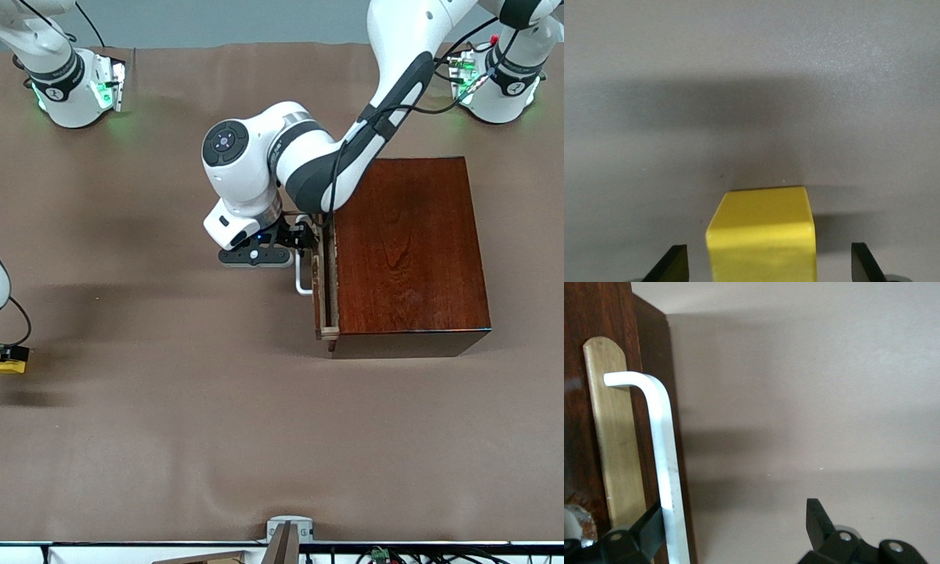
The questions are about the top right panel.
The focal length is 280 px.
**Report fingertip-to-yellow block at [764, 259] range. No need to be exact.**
4 centimetres.

